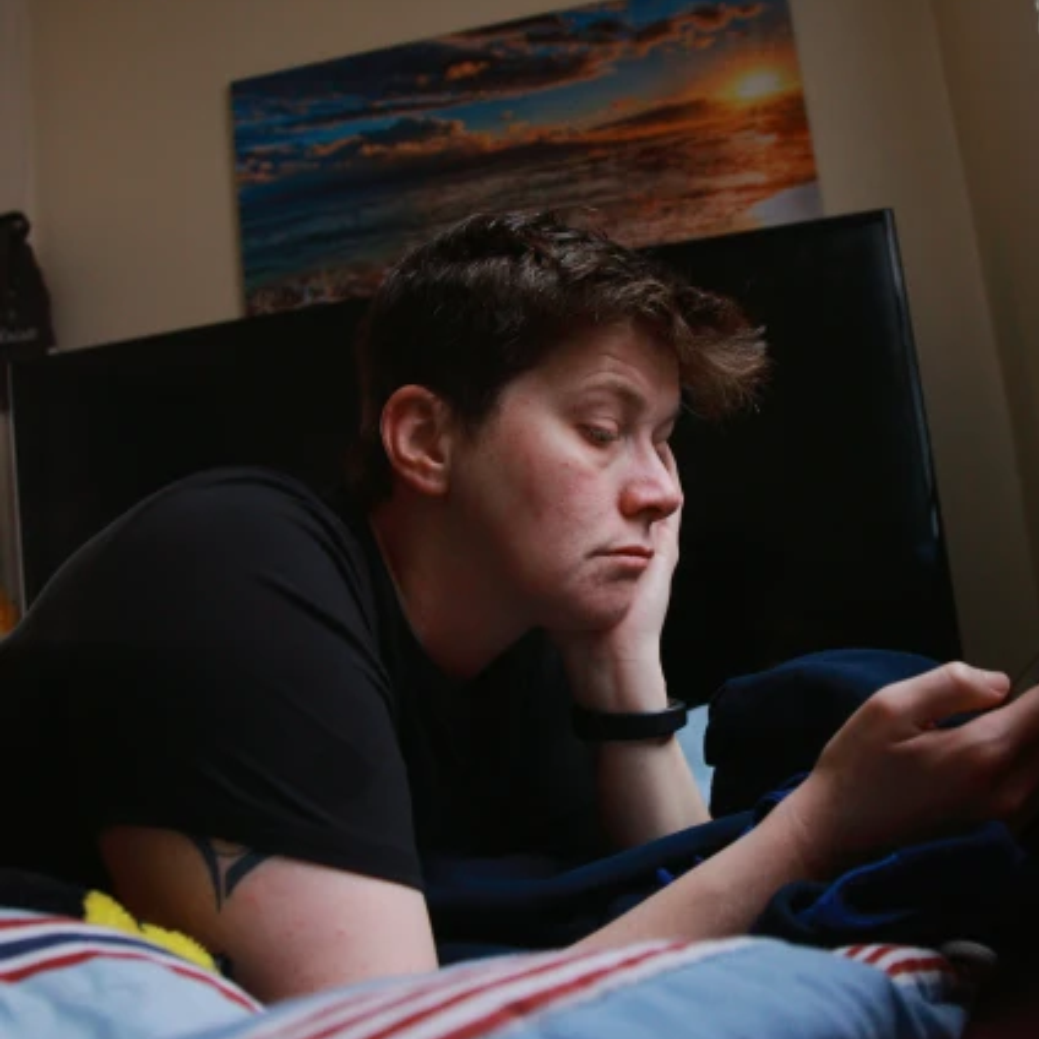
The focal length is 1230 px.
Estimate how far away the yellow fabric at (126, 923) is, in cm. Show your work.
Edge pixels: (82, 912), (218, 967)
Real size ≈ 7.0 cm
Size in the image = √((218 - 82)² + (967 - 912)²) = 147 px
Distance from the camera = focal length · real size / size in the image = 1230 · 7.0 / 147 = 58.6 cm
